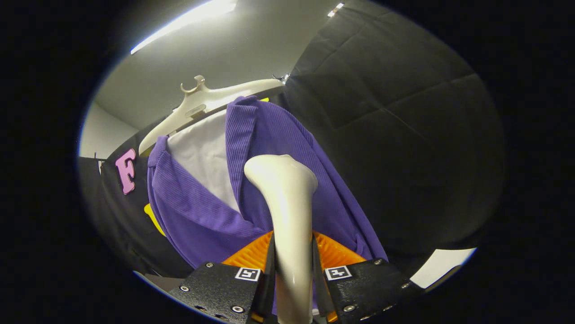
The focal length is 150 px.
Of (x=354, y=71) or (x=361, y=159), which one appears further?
(x=361, y=159)

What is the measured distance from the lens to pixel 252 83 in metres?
0.277

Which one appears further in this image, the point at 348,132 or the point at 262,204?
the point at 348,132

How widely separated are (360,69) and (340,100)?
0.237 metres

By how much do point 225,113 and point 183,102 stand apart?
5.32 inches

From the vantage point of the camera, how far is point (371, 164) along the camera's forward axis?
660 millimetres

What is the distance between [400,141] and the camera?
0.480m

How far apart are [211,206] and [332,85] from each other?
2.692ft

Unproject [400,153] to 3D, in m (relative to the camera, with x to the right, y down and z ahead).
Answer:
(0.462, -0.070, 0.501)

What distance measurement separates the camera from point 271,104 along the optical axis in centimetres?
23.9

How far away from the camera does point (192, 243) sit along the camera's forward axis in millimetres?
179

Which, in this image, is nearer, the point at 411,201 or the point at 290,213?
the point at 290,213

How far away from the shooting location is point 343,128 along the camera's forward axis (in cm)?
73.7

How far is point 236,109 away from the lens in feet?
0.712

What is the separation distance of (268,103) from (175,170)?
0.210 metres

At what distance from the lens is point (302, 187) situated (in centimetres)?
12.8

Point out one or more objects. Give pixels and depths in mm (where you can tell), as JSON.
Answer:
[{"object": "cream hanger", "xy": [202, 101]}, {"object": "garment steamer", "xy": [288, 202], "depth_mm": 119}, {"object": "purple garment", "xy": [278, 148], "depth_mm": 225}]

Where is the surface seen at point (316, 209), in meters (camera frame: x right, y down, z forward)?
(0.038, 0.074, 0.217)
